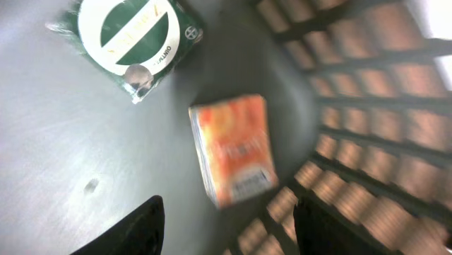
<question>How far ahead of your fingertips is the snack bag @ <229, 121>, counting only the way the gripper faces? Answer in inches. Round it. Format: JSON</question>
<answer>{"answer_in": 3}</answer>
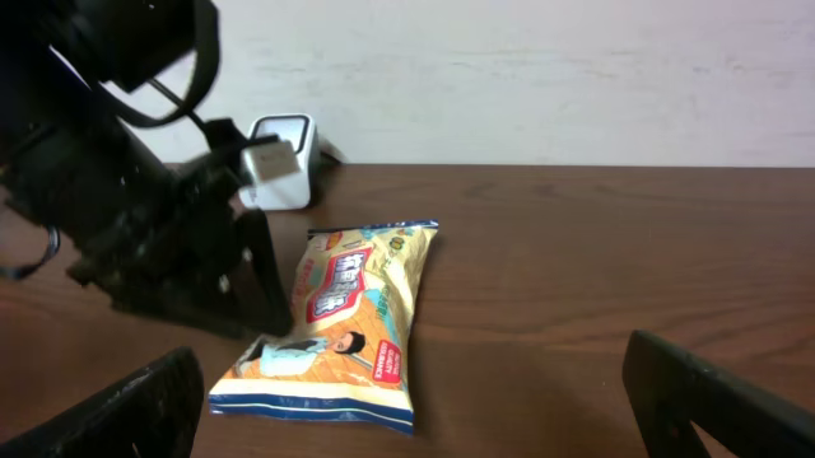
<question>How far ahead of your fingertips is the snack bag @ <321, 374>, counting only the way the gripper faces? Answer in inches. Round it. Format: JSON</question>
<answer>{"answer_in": 5}</answer>
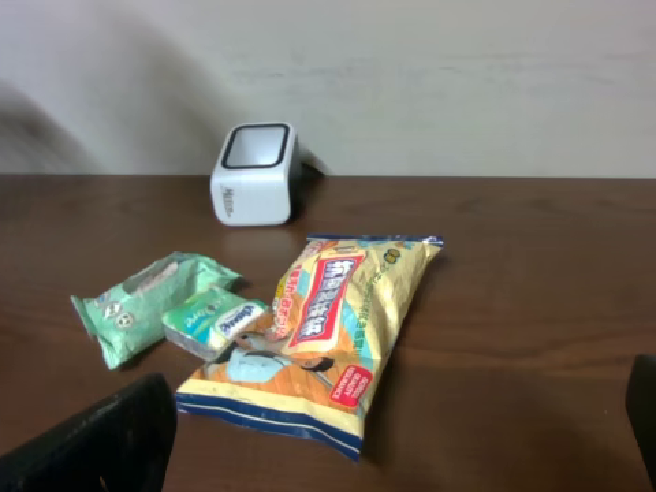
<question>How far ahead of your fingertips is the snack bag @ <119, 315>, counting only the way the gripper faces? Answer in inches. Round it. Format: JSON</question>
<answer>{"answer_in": 8}</answer>
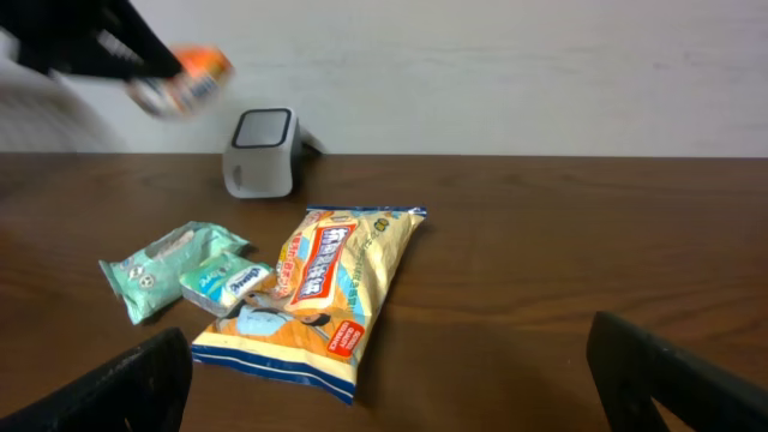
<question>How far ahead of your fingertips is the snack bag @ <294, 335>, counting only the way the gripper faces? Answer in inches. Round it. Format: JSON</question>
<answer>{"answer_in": 5}</answer>
